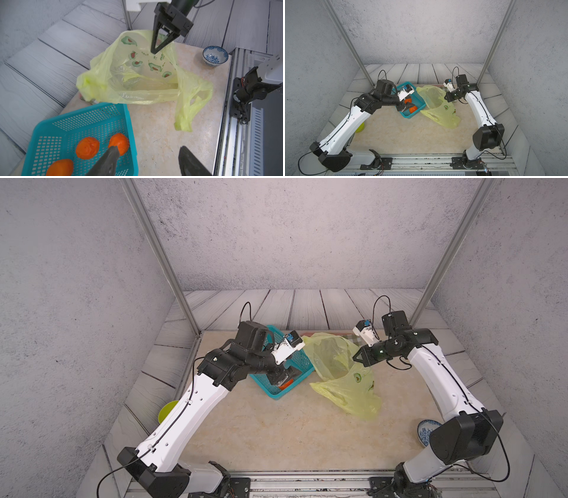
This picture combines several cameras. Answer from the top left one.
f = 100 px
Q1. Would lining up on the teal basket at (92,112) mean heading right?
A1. No

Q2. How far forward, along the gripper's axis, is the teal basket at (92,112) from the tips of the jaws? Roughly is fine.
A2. 0.25 meters

